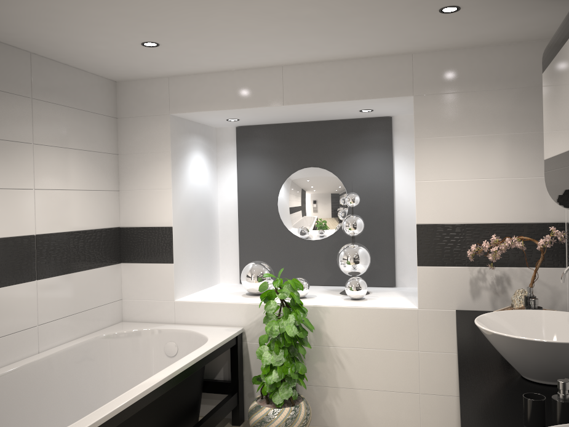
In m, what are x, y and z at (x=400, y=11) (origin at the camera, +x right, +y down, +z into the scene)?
(0.59, -1.03, 2.75)

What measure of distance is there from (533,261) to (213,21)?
7.80 ft

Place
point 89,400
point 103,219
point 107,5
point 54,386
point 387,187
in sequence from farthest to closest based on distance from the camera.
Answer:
1. point 387,187
2. point 103,219
3. point 89,400
4. point 54,386
5. point 107,5

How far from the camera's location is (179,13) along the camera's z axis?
8.94 ft

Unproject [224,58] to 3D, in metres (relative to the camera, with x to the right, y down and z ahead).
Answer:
(-0.39, -1.03, 3.59)

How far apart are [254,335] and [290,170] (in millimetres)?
1468

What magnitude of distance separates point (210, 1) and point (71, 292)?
86.0 inches

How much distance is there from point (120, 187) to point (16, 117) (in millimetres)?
1093

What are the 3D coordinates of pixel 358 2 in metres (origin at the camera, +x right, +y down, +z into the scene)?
(0.36, -1.02, 2.61)

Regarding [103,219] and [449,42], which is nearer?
[449,42]

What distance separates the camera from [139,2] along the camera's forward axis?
2555 mm

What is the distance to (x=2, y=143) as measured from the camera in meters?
3.14

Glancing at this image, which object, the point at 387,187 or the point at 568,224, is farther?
the point at 387,187

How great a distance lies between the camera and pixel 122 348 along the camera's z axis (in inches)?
154

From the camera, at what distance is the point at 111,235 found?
4115 mm

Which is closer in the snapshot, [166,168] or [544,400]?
[544,400]

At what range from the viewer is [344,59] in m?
3.68

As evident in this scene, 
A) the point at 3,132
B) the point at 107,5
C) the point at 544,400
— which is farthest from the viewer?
the point at 3,132

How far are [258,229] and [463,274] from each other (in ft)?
6.22

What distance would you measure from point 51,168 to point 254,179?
1.75m

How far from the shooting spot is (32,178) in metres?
3.36

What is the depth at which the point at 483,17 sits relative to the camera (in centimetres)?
287

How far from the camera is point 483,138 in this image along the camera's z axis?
3.44 metres
